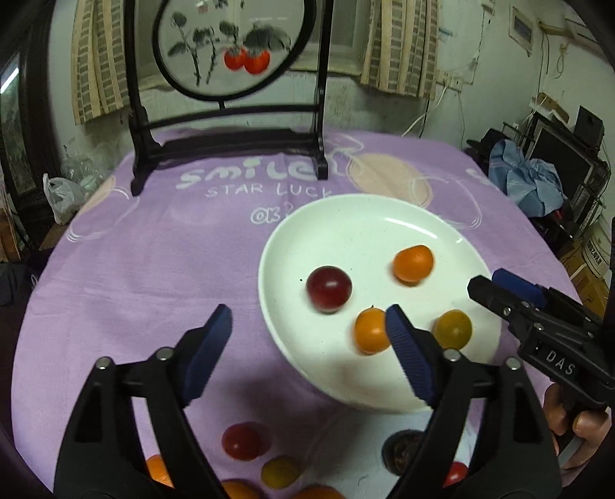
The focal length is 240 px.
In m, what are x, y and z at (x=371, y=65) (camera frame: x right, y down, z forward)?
(0.238, -0.671, 0.677)

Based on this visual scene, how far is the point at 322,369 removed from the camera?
6.23 inches

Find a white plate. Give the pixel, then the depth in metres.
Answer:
(293, 245), 0.240 metres

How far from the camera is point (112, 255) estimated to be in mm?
224

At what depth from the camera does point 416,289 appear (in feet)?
0.751

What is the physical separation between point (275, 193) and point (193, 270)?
0.156 m

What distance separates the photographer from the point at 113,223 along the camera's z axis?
0.263 metres

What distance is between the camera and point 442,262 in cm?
25.5

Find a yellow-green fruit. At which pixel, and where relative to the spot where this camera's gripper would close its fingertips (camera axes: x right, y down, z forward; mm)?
[452,328], offset (120, 36, 29)

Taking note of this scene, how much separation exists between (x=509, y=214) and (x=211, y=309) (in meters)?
0.532

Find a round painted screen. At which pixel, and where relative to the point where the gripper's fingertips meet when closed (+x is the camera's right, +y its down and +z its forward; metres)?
(230, 47), offset (-0.117, -0.336, 0.122)

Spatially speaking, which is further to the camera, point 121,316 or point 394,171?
point 394,171

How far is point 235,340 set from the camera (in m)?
0.184

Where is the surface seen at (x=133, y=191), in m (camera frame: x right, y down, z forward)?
(-0.306, -0.092, 0.326)

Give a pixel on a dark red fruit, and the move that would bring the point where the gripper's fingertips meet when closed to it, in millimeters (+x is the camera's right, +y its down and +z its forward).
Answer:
(328, 288), offset (16, 1, 55)

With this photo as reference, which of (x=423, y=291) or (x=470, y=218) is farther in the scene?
(x=470, y=218)

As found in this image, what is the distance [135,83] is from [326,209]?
1.320ft

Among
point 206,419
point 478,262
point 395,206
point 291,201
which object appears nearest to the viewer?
point 206,419

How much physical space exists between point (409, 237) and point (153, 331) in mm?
303

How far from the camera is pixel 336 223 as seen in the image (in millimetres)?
275

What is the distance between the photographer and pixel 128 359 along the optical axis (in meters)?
0.149
